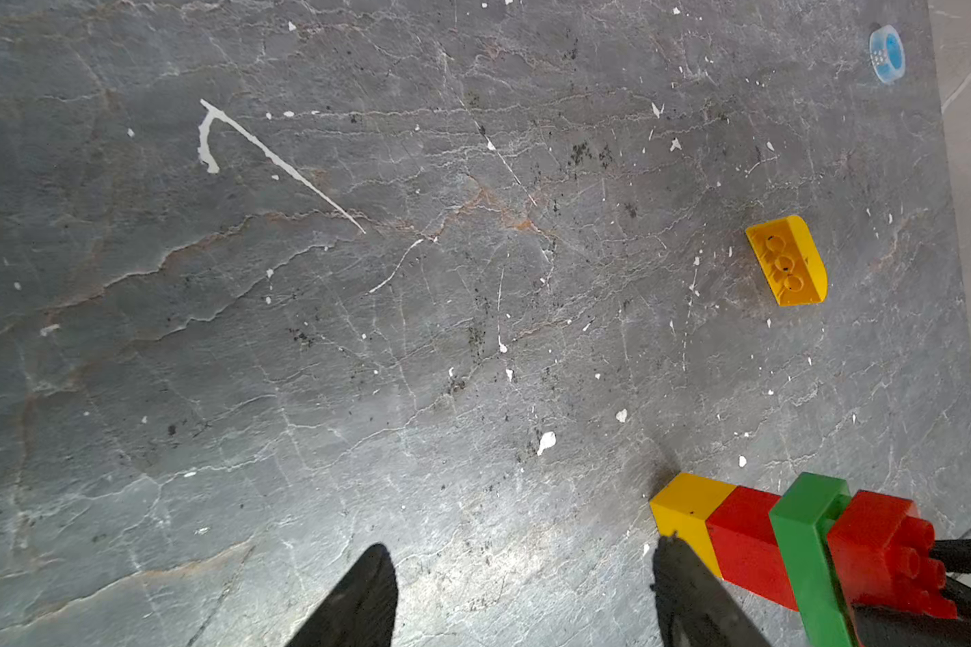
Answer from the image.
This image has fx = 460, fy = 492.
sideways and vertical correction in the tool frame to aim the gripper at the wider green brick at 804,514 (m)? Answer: right 0.114 meters and down 0.065 meters
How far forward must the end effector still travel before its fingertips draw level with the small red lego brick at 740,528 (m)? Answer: 0.088 meters
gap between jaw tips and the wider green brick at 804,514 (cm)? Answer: 14.9 centimeters
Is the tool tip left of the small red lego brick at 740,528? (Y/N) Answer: Y
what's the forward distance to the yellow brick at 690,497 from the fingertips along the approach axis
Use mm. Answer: 121 millimeters
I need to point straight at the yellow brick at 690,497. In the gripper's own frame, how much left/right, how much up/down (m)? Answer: right 0.090 meters and down 0.109 meters
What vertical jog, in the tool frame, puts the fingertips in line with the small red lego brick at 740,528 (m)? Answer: down 0.094 meters
